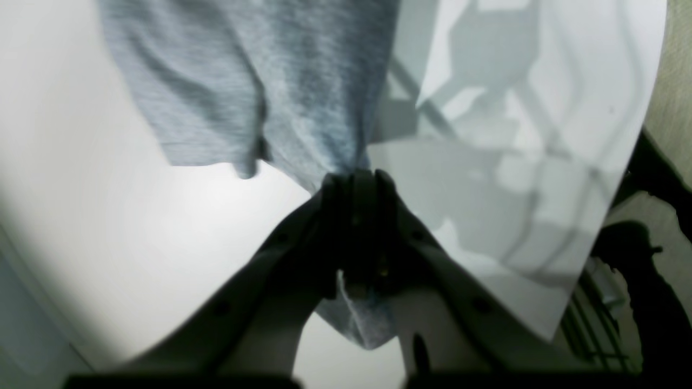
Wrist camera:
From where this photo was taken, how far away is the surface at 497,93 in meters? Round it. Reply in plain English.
0.19 m from the camera.

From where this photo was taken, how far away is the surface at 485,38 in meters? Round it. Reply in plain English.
0.18 m from the camera.

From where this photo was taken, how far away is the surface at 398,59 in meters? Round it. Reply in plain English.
0.19 m from the camera.

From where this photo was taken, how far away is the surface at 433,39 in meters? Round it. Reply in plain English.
0.18 m from the camera.

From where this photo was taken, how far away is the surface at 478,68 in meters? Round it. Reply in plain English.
0.19 m from the camera.

